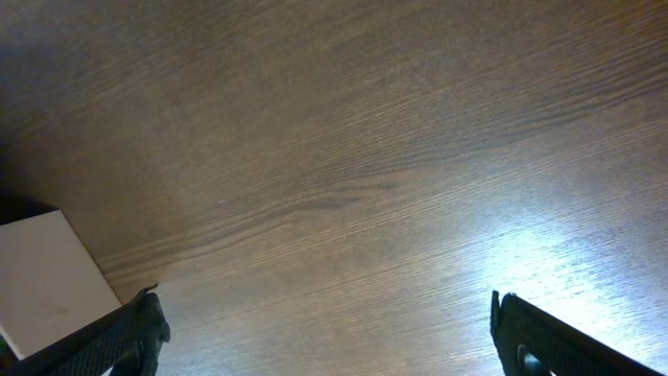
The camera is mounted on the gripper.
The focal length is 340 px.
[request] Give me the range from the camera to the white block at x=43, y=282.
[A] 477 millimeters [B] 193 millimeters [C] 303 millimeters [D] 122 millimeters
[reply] C
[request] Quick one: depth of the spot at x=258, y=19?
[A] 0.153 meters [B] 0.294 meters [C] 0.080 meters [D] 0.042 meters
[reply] B
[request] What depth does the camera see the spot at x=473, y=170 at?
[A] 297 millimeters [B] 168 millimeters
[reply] A
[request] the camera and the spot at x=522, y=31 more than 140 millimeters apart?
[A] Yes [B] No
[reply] A
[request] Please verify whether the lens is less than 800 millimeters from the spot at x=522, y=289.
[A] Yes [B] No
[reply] A
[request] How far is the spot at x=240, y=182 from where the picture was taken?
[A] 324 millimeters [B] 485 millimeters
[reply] A
